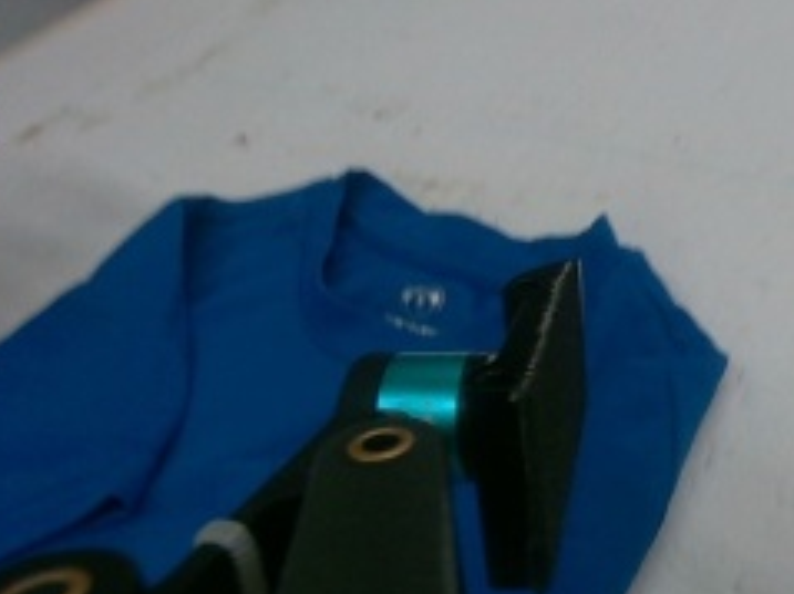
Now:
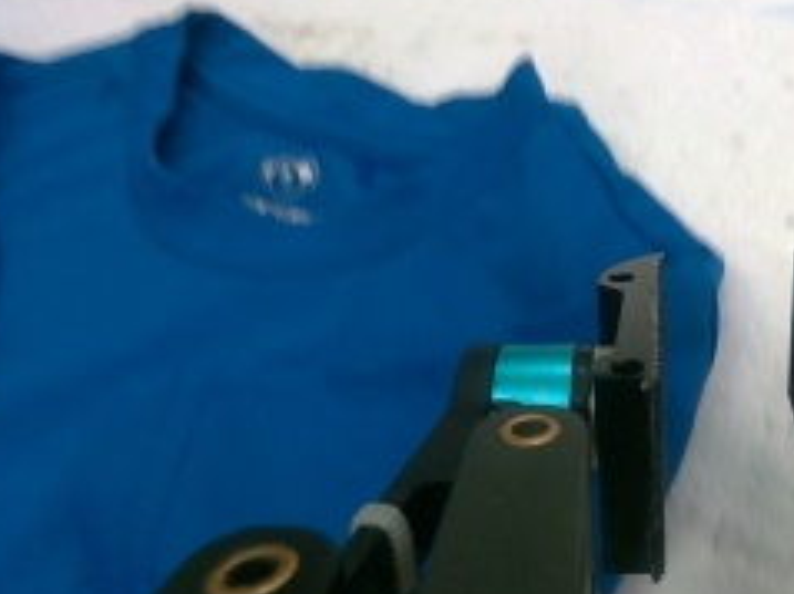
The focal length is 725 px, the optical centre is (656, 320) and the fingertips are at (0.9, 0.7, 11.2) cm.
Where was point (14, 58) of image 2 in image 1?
[213, 200]
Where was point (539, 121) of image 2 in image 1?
[613, 263]
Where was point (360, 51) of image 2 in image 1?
[474, 201]
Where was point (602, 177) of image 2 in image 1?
[658, 308]
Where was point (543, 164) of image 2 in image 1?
[612, 295]
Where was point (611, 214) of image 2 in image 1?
[661, 335]
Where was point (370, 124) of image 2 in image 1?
[479, 257]
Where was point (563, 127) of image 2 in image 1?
[629, 268]
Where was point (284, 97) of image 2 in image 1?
[413, 236]
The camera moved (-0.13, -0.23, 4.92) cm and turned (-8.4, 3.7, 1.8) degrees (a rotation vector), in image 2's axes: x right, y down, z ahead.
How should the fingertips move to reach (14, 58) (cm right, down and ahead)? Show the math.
In image 1: (213, 200)
Lens distortion: small
Corrected for the turn = (213, 200) rotated by (8.4, -3.7, -1.8) degrees = (123, 95)
Disparity in x = 123 − 14 = 109 px
Pixels from centre = 123 − 656 = -533 px
Depth = (focal length × move right − pixels from centre × move ahead) / disparity = (725 × (-0.13) − (-533) × 4.92) / 109 = (-94.25 − (-2622.36)) / 109 = 2528.11 / 109 = 23.2 cm
Right of the camera ≈ -20.7 cm
Down from the camera ≈ -8.5 cm
From the fingertips = (right, down, depth) − fingertips = (-20.7, -8.5, 23.2) − (0.9, 0.7, 11.2) = (-21.6, -9.2, 12.0) cm
Between the fingers? no
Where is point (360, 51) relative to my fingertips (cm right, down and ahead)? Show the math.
In image 1: (474, 201)
Lens distortion: small
Corrected for the turn = (474, 201) rotated by (8.4, -3.7, -1.8) degrees = (410, 92)
Disparity in x = 410 − 360 = 50 px
Pixels from centre = 410 − 656 = -246 px
Depth = (focal length × move right − pixels from centre × move ahead) / disparity = (725 × (-0.13) − (-246) × 4.92) / 50 = (-94.25 − (-1210.32)) / 50 = 1116.07 / 50 = 22.3 cm
Right of the camera = (x − centre x) × depth / focal length = (360 − 656) × 22.3 / 725 = -9.1 cm
Down from the camera = (y − centre y) × depth / focal length = (51 − 320) × 22.3 / 725 = -8.3 cm
From the fingertips = (right, down, depth) − fingertips = (-9.1, -8.3, 22.3) − (0.9, 0.7, 11.2) = (-10.0, -9.0, 11.1) cm
Between the fingers? no
